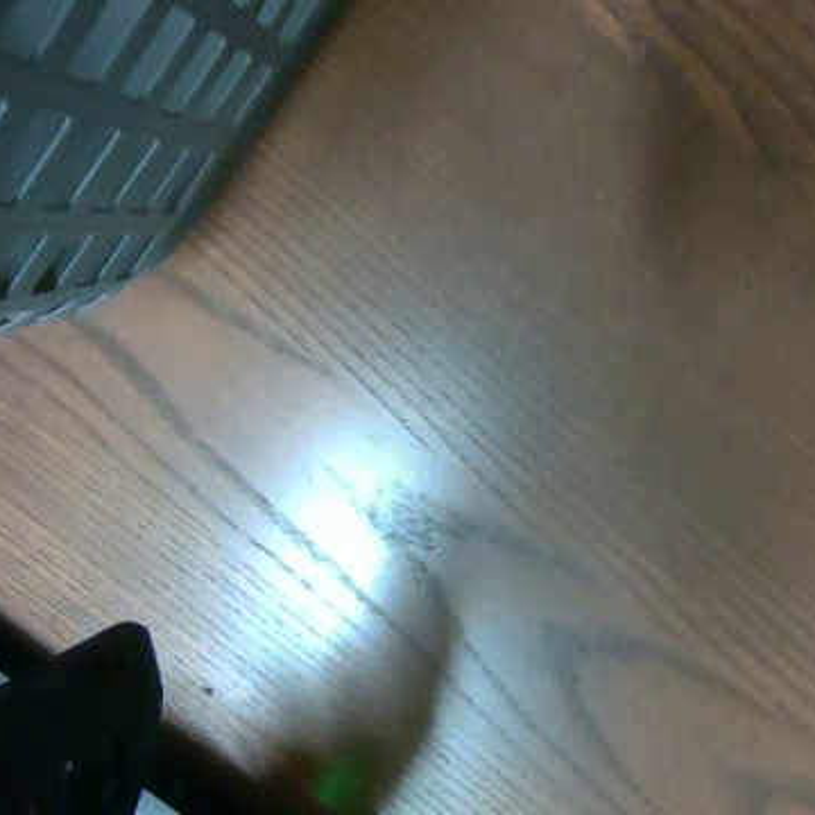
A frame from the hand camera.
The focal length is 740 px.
hand move to the grey slatted basket @ (x=14, y=132) - Left: 11 centimetres, up: 6 centimetres, forward: 11 centimetres
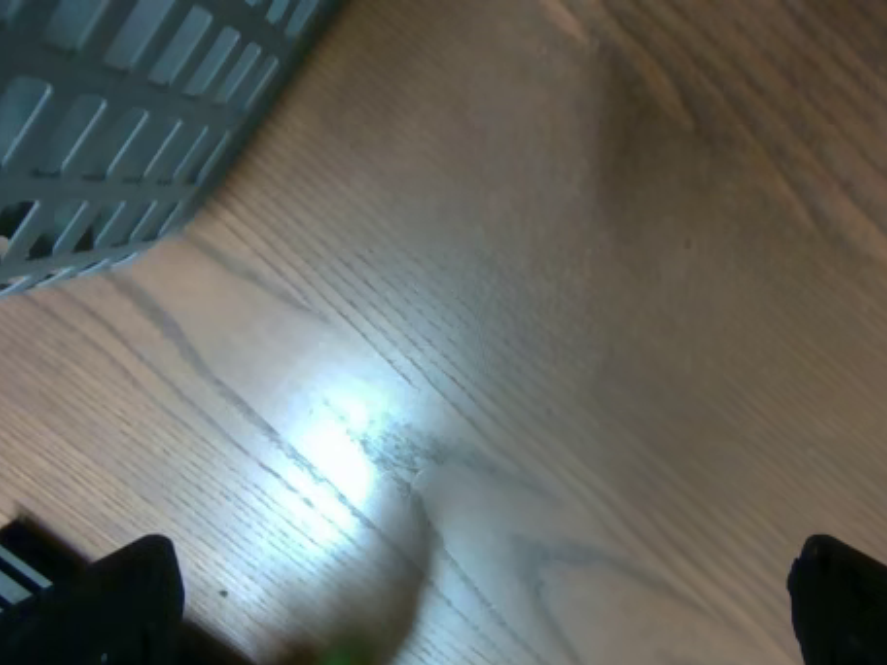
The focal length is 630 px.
hand move to the grey slatted basket @ (x=57, y=115) - Left: 11 centimetres, up: 6 centimetres, forward: 11 centimetres
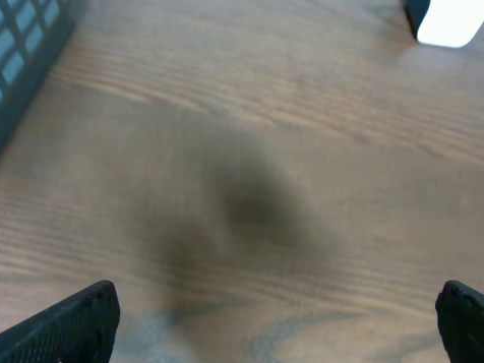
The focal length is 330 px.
hand move to the grey slatted basket @ (x=6, y=34) - Left: 20 centimetres, up: 7 centimetres, forward: 20 centimetres
